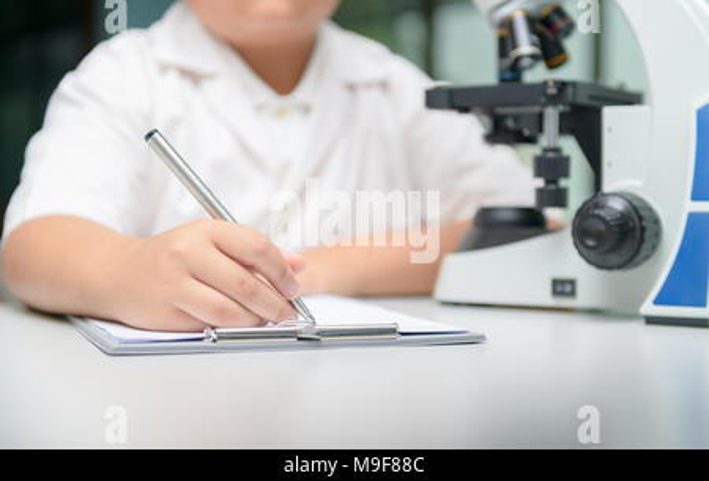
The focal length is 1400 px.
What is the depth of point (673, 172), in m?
0.84
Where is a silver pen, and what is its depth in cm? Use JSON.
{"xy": [204, 194], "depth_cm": 73.1}
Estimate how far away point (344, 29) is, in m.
1.23
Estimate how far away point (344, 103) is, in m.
1.15
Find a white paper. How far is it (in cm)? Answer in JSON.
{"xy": [317, 308], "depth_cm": 83.2}
